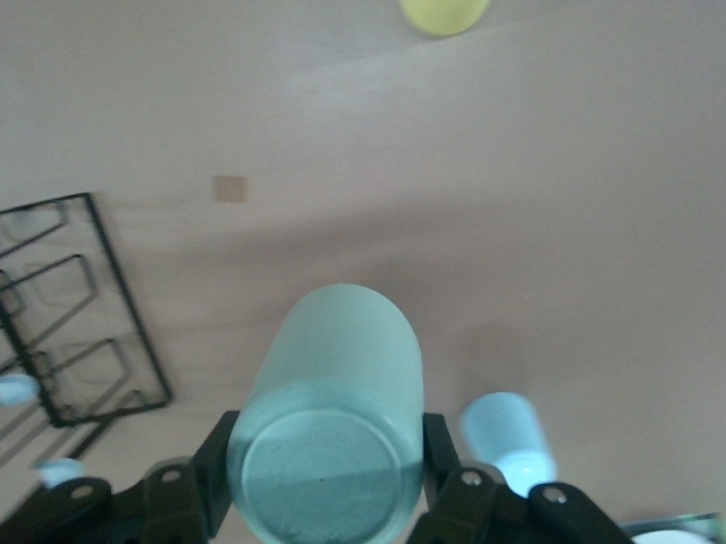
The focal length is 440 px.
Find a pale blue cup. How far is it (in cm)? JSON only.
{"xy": [326, 447], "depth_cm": 11.6}
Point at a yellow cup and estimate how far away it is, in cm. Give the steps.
Location: (437, 17)
Edge pixels: (407, 18), (479, 18)
Apparent span = 479 − 407 = 72 px
Physical span ≈ 5.9 cm
Distance = focal length × physical span / apparent span = 440 × 5.9 / 72 = 36.1 cm
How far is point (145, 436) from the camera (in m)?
0.479
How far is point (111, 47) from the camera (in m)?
0.365
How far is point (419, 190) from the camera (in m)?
0.399
